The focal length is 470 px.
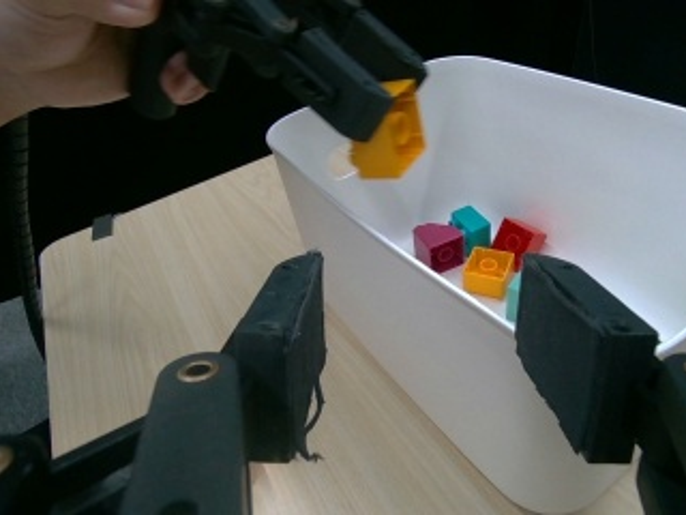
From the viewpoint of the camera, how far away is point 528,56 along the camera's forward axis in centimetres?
129.6

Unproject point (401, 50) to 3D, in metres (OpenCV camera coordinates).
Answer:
(0.025, -0.087, 0.194)

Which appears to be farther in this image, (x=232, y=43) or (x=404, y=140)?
(x=404, y=140)

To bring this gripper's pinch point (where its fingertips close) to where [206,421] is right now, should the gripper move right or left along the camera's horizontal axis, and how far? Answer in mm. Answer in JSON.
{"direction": "left", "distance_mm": 35}

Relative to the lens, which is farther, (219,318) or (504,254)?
(219,318)

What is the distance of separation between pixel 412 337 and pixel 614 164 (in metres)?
0.178

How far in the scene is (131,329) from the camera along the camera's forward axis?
40.2cm

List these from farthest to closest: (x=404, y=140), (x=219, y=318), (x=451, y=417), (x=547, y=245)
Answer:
(x=219, y=318) → (x=547, y=245) → (x=451, y=417) → (x=404, y=140)

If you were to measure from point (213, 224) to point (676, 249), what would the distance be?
1.359 ft

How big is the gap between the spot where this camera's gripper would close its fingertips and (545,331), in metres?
0.036

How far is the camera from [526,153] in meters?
0.339

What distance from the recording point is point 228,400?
0.064m

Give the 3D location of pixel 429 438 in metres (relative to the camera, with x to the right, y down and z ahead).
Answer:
(0.053, 0.110, 0.278)

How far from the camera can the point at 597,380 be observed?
0.066 meters

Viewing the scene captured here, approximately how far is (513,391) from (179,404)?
13.6 cm

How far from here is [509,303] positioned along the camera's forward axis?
1.071 ft

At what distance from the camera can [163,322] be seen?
0.401 m

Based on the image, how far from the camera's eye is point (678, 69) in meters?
1.328

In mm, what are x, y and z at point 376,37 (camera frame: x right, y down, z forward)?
(14, -92, 195)

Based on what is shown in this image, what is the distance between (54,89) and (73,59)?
0.93 inches

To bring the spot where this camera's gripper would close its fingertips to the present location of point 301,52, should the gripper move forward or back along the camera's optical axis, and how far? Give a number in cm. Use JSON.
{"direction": "forward", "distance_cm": 5.3}

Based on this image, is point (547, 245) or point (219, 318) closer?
point (547, 245)

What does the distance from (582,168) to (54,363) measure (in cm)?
42.4

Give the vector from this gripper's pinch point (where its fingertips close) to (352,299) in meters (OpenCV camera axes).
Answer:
(-0.011, 0.020, 0.179)

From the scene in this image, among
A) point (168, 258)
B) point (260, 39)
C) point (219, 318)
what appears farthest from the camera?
point (168, 258)

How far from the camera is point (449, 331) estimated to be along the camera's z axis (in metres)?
0.186

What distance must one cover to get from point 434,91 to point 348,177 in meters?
0.095
